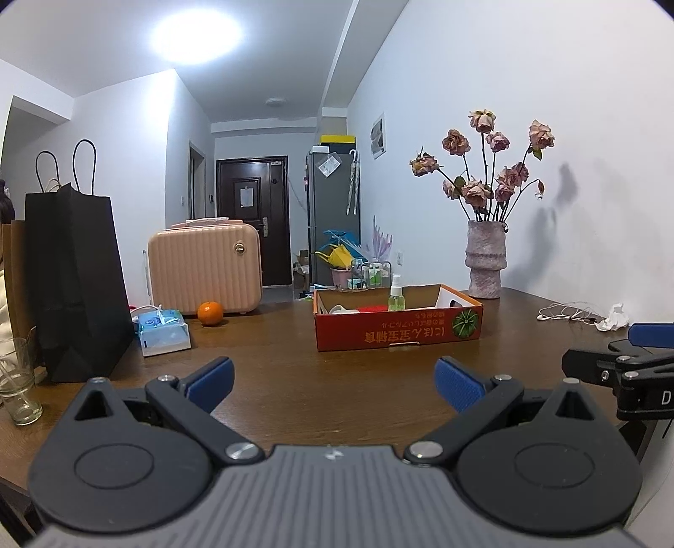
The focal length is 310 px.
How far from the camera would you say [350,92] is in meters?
3.311

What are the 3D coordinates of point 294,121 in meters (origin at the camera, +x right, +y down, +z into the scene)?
(-0.666, -2.585, 4.593)

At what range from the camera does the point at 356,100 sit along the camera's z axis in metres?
3.267

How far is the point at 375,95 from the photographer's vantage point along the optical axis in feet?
8.328

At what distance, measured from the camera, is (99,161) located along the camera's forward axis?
7.943 feet

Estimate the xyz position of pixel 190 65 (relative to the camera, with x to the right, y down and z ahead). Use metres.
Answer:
(-1.526, -2.266, 2.469)

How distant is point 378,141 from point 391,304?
2375 mm

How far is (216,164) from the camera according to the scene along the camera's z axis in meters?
4.760

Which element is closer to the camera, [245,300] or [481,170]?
[245,300]

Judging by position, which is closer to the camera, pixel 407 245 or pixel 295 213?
pixel 407 245

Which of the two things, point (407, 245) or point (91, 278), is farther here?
point (407, 245)

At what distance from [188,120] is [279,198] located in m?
2.123

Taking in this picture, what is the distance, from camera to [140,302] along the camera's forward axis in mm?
2763

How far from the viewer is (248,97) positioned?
3.592 metres

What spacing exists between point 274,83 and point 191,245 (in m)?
3.427

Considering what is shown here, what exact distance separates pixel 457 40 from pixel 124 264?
329.7 centimetres

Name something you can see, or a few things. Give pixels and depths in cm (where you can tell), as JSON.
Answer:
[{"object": "orange", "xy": [209, 313], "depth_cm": 71.6}, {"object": "drinking glass", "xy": [19, 386]}, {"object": "red cardboard box", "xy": [400, 331], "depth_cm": 57.0}, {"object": "pink suitcase", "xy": [207, 268], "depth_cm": 77.5}, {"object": "black paper bag", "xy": [78, 283], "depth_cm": 38.3}, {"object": "blue tissue pack", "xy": [164, 333], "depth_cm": 54.5}]

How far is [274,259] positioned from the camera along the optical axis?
5.192 metres
